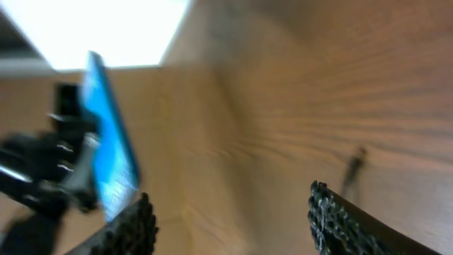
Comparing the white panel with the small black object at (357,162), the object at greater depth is the white panel.
